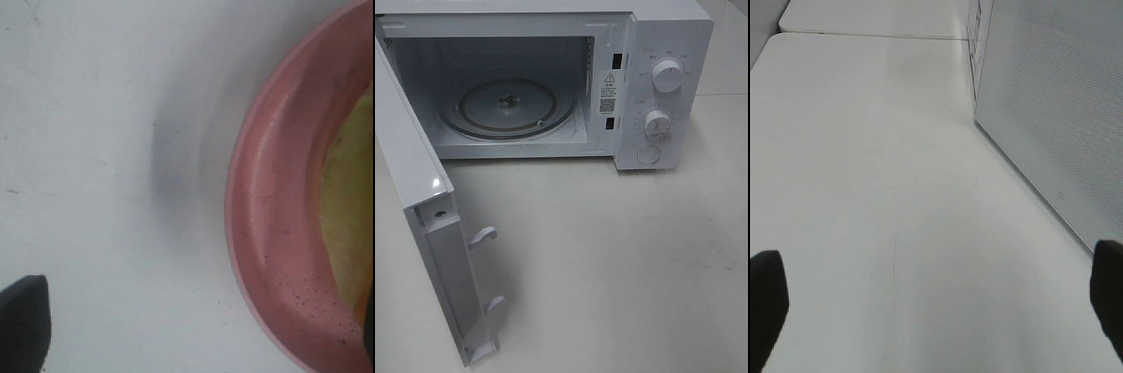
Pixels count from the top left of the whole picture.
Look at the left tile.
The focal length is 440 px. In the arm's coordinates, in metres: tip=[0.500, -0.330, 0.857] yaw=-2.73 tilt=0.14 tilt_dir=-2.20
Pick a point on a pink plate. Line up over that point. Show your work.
Pink plate: pixel (276, 219)
Where the gripper would land: (180, 195)
Offset right in the picture ≈ 0.049 m
Offset up in the picture ≈ -0.011 m
Picture right, in the arm's axes = (cos(yaw), sin(yaw)) = (cos(-2.73), sin(-2.73)) = (-0.916, -0.400)
Picture up, in the arm's axes = (-sin(yaw), cos(yaw)) = (0.400, -0.916)
Move = offset right * picture right + offset up * picture up = 0.049 * (-0.916, -0.400) + (-0.011) * (0.400, -0.916) = (-0.049, -0.010) m
Goal = tip + move = (0.500, -0.330) + (-0.049, -0.010) = (0.451, -0.340) m
Distance to move = sqrt((-0.049)^2 + (-0.010)^2) = 0.050 m
Lined up before moving (within 0.02 m)? 0.050 >= 0.02, so no
